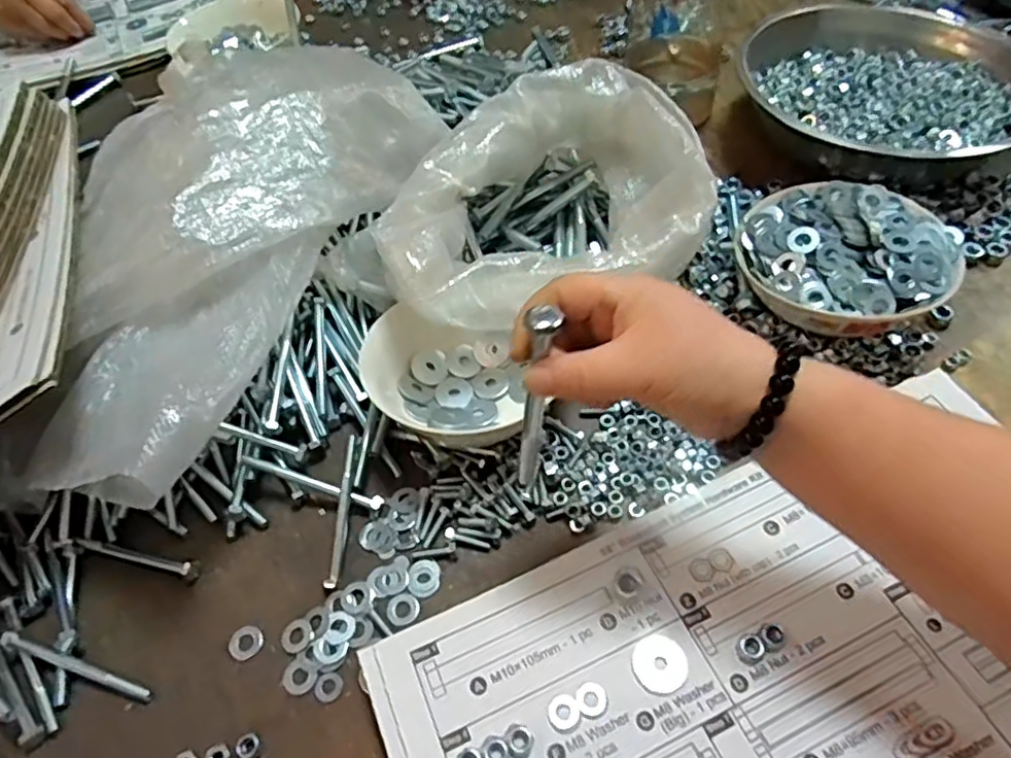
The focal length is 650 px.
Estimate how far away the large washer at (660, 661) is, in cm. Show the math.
Opposite edges: (660, 634), (660, 695)
Physical size ≈ 3.3 cm
Size in the image = 695 - 634 = 61 px
Depth = focal length × physical size / size in the image = 650 × 3.3 / 61 = 35.2 cm
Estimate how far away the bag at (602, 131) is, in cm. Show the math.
Opposite edges: (377, 254), (700, 140)
Physical size ≈ 25.2 cm
Size in the image = √((700 - 377)² + (254 - 140)²) = 343 px
Depth = focal length × physical size / size in the image = 650 × 25.2 / 343 = 47.8 cm
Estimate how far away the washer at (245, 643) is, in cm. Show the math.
Opposite edges: (227, 643), (264, 643)
Physical size ≈ 2.2 cm
Size in the image = 264 - 227 = 37 px
Depth = focal length × physical size / size in the image = 650 × 2.2 / 37 = 38.6 cm
